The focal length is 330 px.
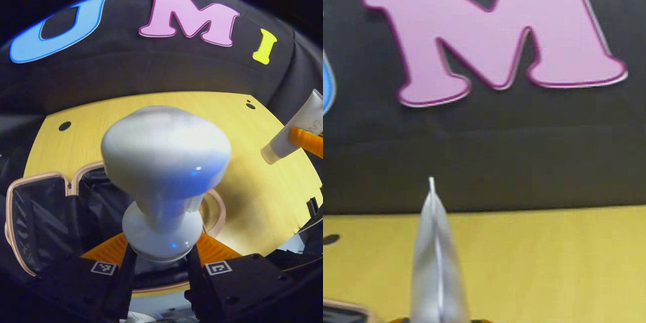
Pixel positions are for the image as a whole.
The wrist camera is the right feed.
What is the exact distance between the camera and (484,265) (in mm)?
482

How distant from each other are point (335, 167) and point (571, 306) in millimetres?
522

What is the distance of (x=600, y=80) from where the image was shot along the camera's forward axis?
1.525 ft

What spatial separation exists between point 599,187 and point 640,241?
139 mm

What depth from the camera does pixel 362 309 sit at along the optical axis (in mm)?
319

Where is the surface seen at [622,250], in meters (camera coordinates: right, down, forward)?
(0.224, 0.149, 0.453)

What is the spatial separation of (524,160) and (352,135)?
318 millimetres

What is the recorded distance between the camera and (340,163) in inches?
23.25

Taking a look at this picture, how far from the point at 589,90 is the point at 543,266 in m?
0.32

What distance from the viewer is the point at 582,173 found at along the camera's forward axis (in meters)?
0.55

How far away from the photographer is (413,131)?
1.780 feet

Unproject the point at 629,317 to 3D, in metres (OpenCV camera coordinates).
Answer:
(0.188, 0.205, 0.318)

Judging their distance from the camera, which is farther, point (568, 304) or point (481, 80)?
point (481, 80)

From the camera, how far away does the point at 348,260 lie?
547mm

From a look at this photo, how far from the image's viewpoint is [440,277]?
0.351 ft

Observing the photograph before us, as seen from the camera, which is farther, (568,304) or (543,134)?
(543,134)
